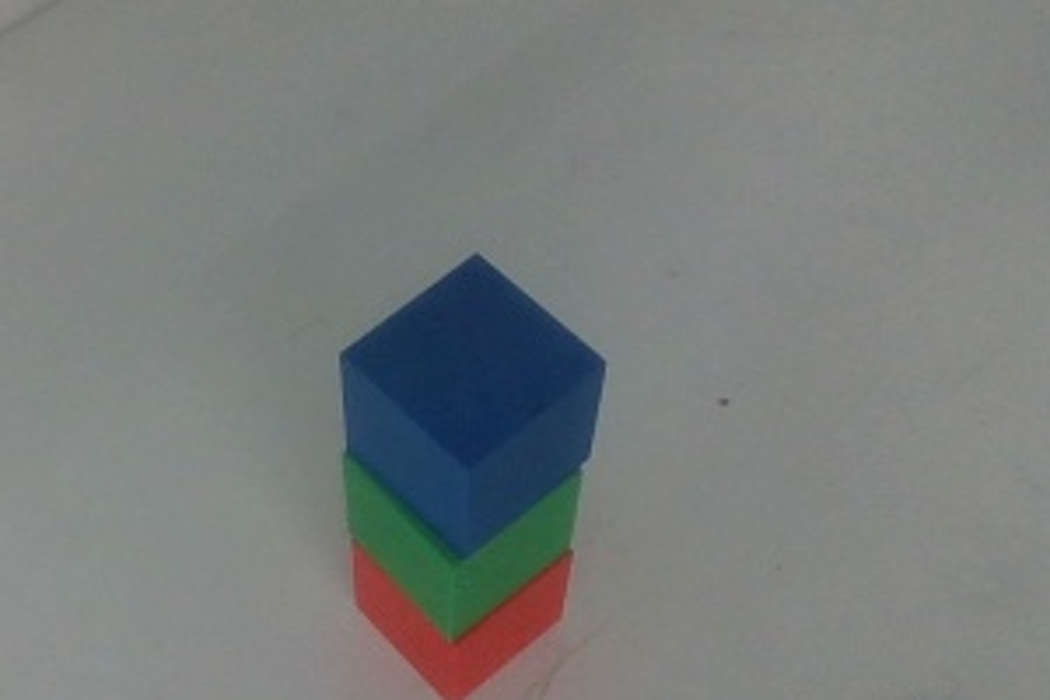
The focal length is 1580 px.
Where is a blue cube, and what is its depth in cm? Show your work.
Position in the image: (470, 376)
Edge pixels: (390, 320), (556, 486)
Span in the image = √((556 − 390)² + (486 − 320)²) = 235 px
Real span ≈ 6.4 cm
Depth = focal length × real span / span in the image = 1580 × 6.4 / 235 = 43.0 cm
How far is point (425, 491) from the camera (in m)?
0.42
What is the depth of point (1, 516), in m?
0.58
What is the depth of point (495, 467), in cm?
39.7
